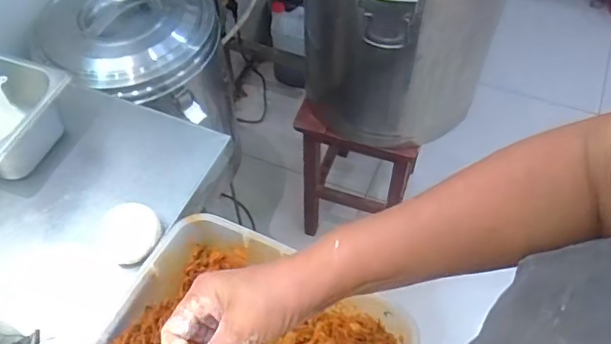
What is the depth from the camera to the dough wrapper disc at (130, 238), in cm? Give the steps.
Edge pixels: (129, 202), (129, 267)
Real size across the view ~ 7.9 cm
Size in the image = 267 - 202 = 65 px
Focal length ~ 540 px
Distance = focal length * real size / size in the image = 540 * 7.9 / 65 = 65.6 cm
